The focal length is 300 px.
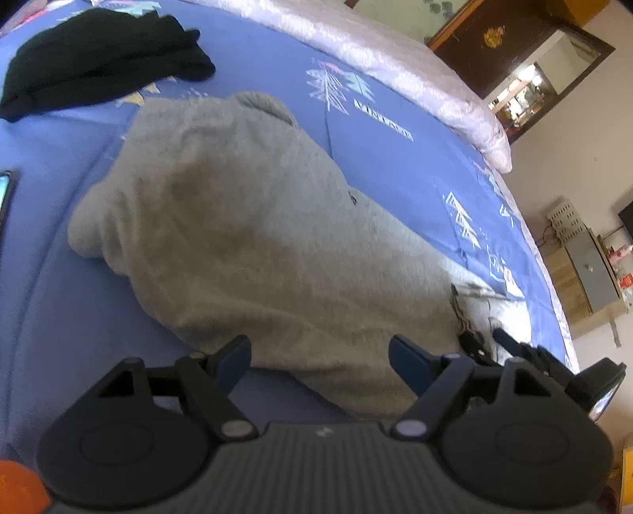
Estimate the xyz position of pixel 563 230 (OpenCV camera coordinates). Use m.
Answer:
(1.439, -0.257, 1.331)

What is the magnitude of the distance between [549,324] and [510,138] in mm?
1951

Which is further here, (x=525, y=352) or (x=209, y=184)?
(x=525, y=352)

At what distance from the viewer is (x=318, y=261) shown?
236 mm

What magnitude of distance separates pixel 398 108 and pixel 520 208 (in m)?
1.514

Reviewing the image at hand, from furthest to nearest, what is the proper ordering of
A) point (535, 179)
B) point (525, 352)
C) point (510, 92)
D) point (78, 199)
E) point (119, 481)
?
point (510, 92) > point (535, 179) > point (525, 352) > point (78, 199) > point (119, 481)

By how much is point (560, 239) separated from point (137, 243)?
194.5 cm

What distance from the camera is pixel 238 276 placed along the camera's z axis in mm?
191

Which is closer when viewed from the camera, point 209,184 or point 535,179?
point 209,184

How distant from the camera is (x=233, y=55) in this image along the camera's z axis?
0.393 metres

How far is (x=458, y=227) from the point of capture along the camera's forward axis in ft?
1.584

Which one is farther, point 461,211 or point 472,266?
point 461,211

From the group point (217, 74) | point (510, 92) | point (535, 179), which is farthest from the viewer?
point (510, 92)

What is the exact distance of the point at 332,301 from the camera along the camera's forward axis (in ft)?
0.735

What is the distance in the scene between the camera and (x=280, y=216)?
219 mm

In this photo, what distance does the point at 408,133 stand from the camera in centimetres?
60.2

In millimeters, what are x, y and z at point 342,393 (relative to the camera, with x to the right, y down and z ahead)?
(12, 81, 187)

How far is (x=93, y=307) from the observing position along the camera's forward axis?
0.462 feet

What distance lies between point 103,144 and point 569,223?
2.010 metres

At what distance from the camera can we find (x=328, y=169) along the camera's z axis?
0.836 ft

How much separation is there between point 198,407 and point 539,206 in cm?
212.4

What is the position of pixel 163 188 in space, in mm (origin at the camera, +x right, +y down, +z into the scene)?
(-98, -52, 157)

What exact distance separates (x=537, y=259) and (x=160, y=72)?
3.312 ft
